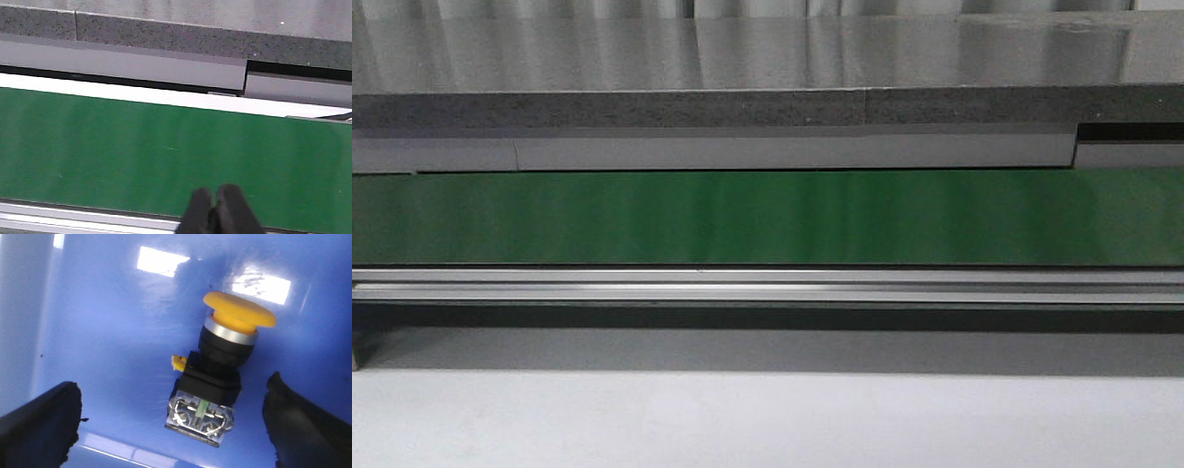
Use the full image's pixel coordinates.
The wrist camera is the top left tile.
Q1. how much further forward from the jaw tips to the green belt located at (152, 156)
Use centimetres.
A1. 20.4cm from the fingertips.

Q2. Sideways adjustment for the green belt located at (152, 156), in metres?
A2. About 0.050m left.

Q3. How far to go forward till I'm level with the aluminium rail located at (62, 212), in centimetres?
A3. Still 14.0cm.

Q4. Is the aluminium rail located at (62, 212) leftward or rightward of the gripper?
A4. For the aluminium rail located at (62, 212), it's left.

